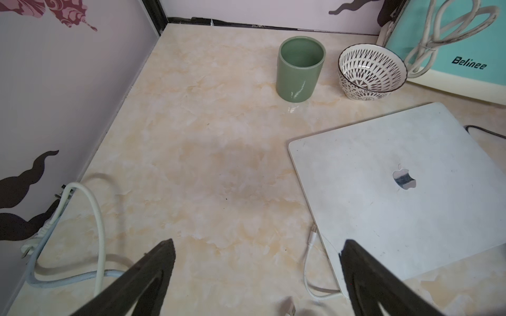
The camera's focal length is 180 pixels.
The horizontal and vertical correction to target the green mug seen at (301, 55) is four inches to the right and four inches up.
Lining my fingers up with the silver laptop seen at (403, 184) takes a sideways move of nine inches to the right.
